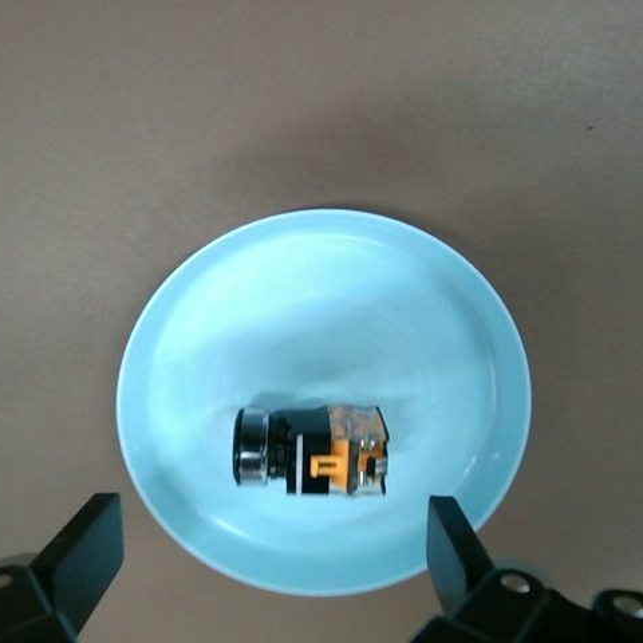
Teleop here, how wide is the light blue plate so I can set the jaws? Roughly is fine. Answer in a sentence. From the image, the width of the light blue plate is estimated at 185 mm.
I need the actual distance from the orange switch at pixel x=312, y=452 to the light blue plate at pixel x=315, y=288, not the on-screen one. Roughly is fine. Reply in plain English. Straight-line distance, the orange switch to the light blue plate: 71 mm.
